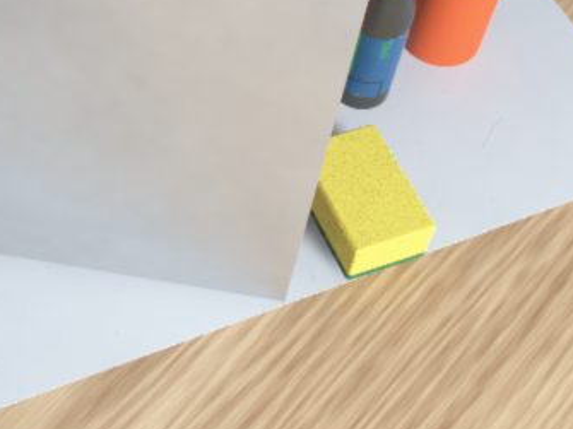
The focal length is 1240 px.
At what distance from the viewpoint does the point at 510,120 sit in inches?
38.09

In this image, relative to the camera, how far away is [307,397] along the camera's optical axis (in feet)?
2.679

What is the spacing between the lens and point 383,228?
851 millimetres

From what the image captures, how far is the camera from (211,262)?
817mm

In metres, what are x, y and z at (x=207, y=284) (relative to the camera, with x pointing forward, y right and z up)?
(0.841, -0.053, -0.047)

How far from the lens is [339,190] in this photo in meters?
0.863

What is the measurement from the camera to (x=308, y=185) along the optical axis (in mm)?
735

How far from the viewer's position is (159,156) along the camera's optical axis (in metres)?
0.726

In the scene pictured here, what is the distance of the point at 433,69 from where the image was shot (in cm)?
98.6

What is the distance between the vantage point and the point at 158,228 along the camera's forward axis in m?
0.790
